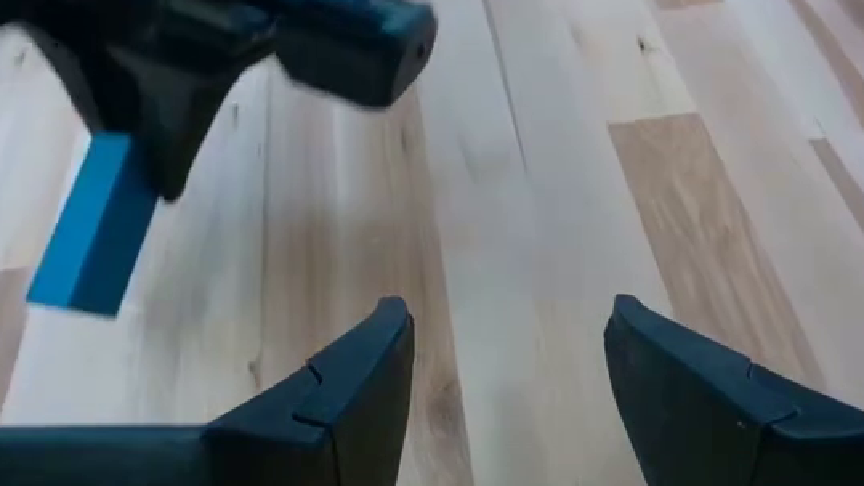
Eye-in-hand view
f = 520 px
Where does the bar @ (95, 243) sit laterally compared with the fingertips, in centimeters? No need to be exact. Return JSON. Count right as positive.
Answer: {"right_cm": -13}
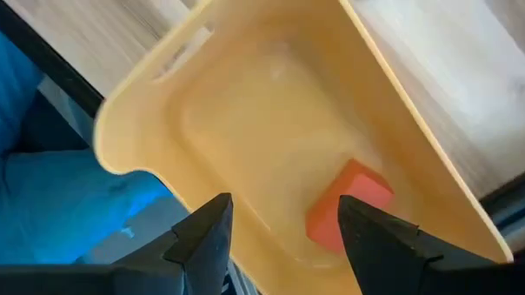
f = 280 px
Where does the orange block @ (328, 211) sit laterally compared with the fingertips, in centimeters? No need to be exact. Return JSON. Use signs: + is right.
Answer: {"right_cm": 4}
